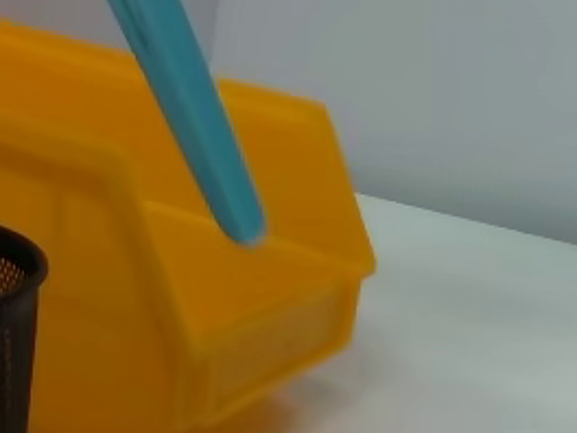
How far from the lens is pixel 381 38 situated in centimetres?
90.4

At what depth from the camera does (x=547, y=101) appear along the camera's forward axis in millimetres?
872

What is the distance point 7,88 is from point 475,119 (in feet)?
1.233

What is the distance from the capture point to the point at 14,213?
462 mm

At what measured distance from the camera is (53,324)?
466mm

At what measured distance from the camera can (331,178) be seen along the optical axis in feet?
1.791

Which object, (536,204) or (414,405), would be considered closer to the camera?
(414,405)

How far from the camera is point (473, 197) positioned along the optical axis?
0.903 m

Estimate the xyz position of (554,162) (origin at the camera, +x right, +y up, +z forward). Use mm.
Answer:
(177, 36, 879)

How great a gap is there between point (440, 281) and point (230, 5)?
295mm

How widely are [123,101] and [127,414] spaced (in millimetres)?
172

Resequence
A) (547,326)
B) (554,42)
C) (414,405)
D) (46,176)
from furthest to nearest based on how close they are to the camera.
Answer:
1. (554,42)
2. (547,326)
3. (414,405)
4. (46,176)

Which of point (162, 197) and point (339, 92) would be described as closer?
point (162, 197)

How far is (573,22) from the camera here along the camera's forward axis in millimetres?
856

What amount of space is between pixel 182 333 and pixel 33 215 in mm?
67

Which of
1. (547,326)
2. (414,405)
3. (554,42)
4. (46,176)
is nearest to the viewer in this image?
(46,176)

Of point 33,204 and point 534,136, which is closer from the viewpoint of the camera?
point 33,204

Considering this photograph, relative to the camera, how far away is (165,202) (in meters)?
0.583

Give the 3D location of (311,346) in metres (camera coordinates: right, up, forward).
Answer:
(0.009, -0.051, 0.519)

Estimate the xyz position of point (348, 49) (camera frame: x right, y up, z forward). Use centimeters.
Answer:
(4.1, 11.5, 91.3)

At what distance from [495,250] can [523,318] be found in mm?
120

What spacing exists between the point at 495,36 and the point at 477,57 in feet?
0.061

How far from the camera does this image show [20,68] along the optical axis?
0.606m
